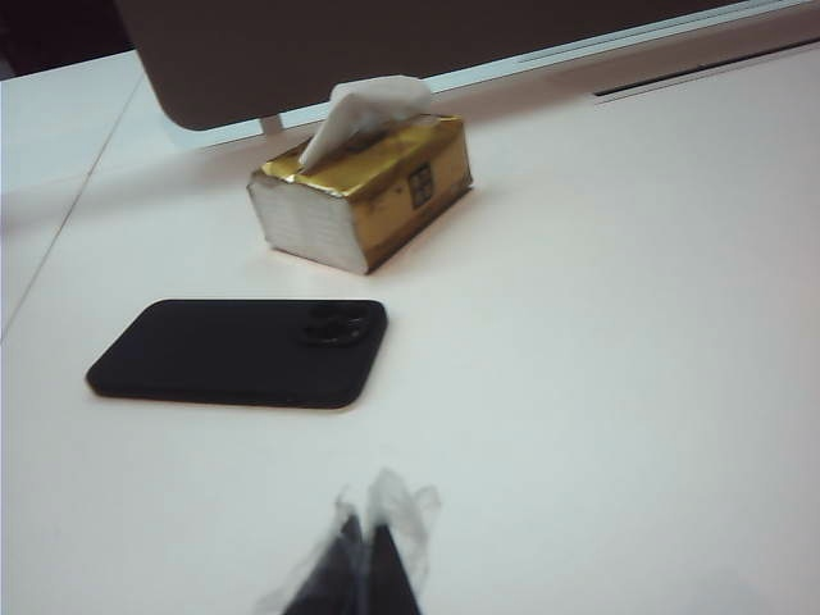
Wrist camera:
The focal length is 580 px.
The span of the gold tissue box at (365,194) from edge to edge is eight centimetres.
At its longest, the gold tissue box at (365,194) measures roughly sixteen centimetres.
Measured point to point, the flat black phone at (244,352) and the gold tissue box at (365,194) are twelve centimetres apart.
